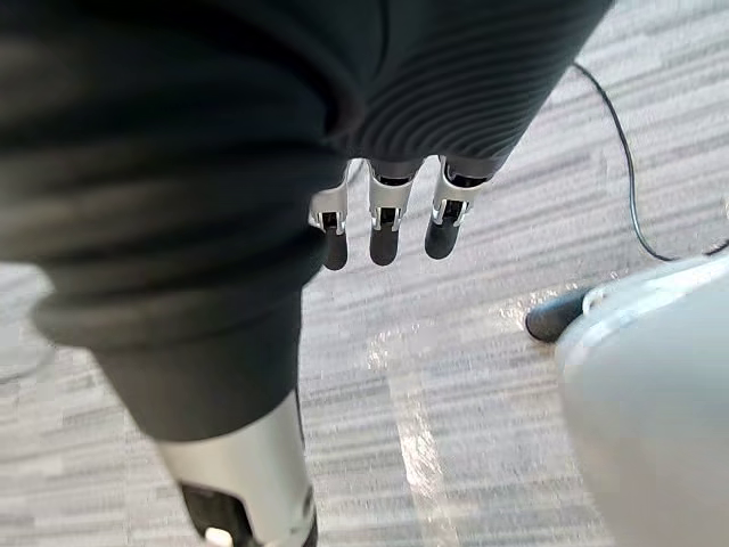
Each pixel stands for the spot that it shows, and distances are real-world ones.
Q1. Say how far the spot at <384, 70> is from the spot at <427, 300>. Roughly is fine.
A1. 0.55 m

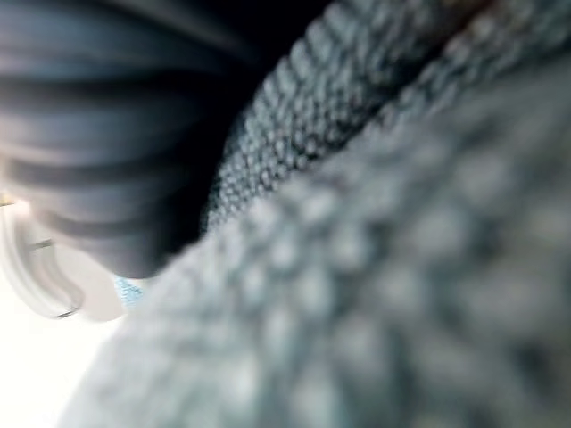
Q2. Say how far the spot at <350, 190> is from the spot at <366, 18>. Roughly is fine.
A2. 0.04 m

